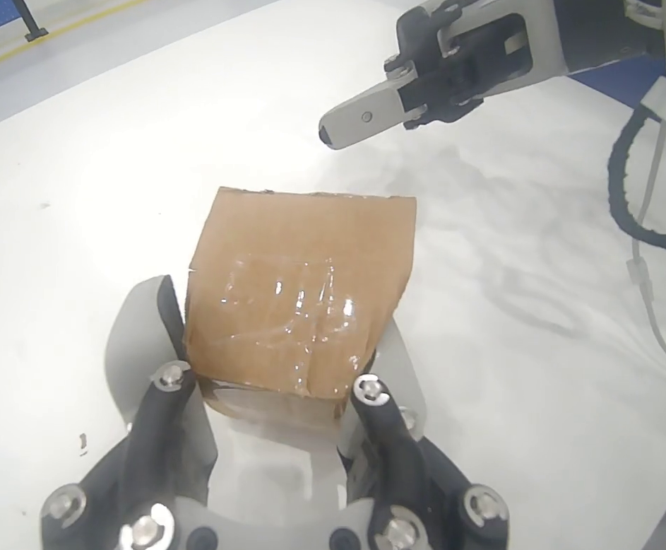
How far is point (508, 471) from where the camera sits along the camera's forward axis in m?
0.165

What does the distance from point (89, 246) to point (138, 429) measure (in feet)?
0.715

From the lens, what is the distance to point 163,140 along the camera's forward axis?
30.5cm

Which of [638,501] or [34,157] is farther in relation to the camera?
[34,157]

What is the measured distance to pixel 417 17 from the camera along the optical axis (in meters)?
0.182

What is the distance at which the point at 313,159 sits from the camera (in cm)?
29.2

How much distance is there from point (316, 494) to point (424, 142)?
0.915 feet

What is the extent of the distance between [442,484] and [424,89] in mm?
170

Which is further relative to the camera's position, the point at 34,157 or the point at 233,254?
the point at 34,157

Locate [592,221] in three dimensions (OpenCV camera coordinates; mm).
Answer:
(182, -37, 264)

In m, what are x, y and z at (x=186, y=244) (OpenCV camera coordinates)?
(-0.105, -0.023, 0.235)

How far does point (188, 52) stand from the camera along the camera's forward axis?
401 mm

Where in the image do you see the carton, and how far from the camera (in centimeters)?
(299, 278), 11.5 centimeters

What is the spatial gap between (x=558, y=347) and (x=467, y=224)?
0.098m

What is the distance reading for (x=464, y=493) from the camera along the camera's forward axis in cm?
7.3

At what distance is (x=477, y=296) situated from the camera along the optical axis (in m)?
0.222

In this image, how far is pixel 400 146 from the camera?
1.000 feet
